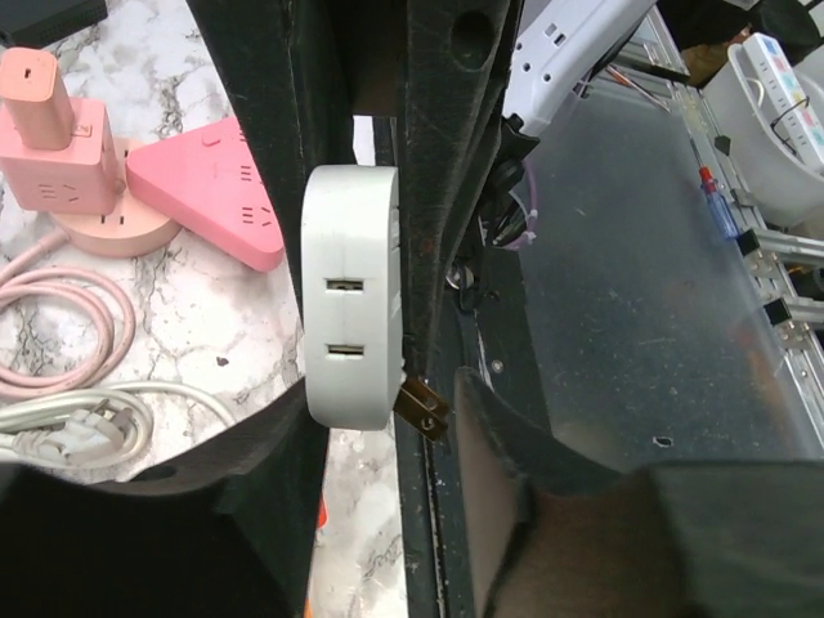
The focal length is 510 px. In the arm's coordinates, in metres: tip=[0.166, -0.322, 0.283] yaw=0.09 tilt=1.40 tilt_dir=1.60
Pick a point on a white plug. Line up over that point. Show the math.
White plug: at (350, 234)
Going straight down, the gripper lands at: (393, 379)
Gap right in the picture ≈ -0.026 m
Gap up in the picture ≈ 0.001 m
Picture right, in the arm's axes = (cos(yaw), sin(yaw)) = (cos(0.09), sin(0.09)) = (0.996, 0.090)
Picture up, in the arm's axes = (-sin(yaw), cos(yaw)) = (-0.090, 0.996)
Move = gap right * picture right + gap up * picture up = -0.026 * (0.996, 0.090) + 0.001 * (-0.090, 0.996) = (-0.026, -0.001) m
Target = tip + move = (0.166, -0.322) + (-0.026, -0.001) = (0.140, -0.323) m
Length of the move = sqrt((-0.026)^2 + (-0.001)^2) = 0.026 m
Lined up to begin with (within 0.02 m)? 0.026 >= 0.02, so no
